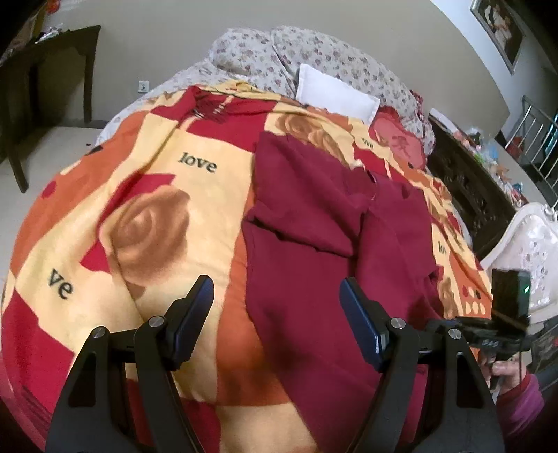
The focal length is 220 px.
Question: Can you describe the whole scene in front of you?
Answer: I see a bed covered with a patterned blanket in yellow, orange and dark red, with a dark red garment spread out on top. Patterned pillows and a small white item are at the head of the bed, and a dark surface holding various items is to the right. My black gripper fingers reach in from the bottom, and part of someone's hand is visible at the right edge.

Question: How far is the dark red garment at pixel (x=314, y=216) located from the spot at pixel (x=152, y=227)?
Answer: 190 millimetres

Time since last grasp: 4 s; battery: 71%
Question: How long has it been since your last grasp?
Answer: It has been 4 seconds since my last grasp.

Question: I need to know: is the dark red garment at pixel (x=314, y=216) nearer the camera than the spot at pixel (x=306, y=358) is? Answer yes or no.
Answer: no

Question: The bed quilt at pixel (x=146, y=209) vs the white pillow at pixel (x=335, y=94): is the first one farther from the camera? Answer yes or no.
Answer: no

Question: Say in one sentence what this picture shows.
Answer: It shows a dark red garment lying on a bed with a colourful patterned blanket, seen past black gripper fingers.

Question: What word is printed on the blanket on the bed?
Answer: "Love"

